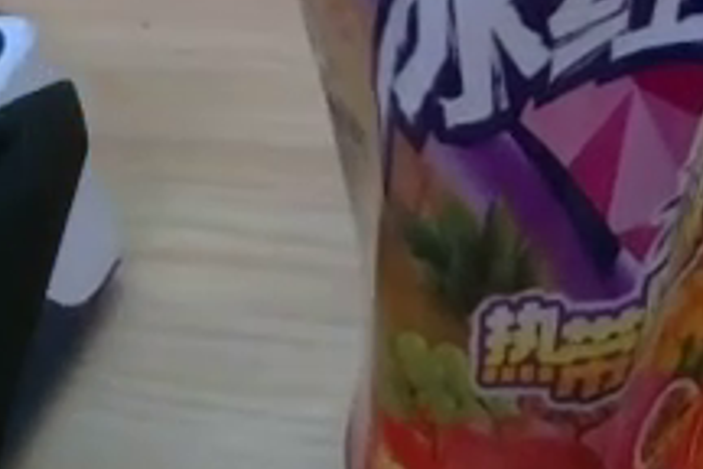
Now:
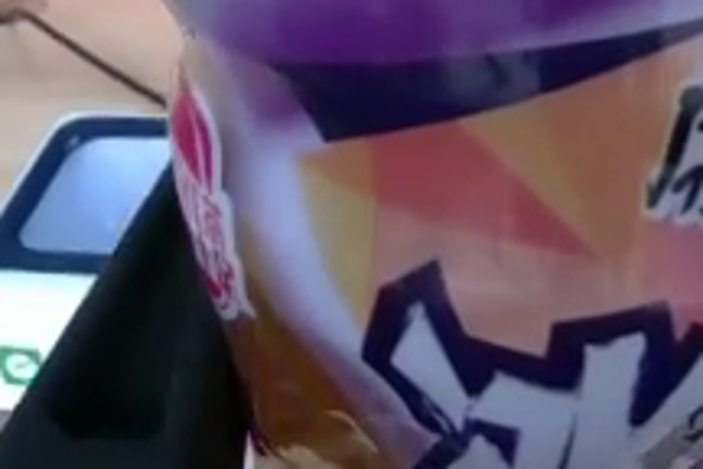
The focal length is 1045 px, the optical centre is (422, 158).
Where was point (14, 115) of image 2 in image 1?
out of view
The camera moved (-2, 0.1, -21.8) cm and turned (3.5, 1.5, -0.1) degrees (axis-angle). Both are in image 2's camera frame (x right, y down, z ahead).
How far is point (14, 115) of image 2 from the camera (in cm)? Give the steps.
Match in image 1: out of view, so can't triangulate
Estimated depth ≈ 58.0 cm
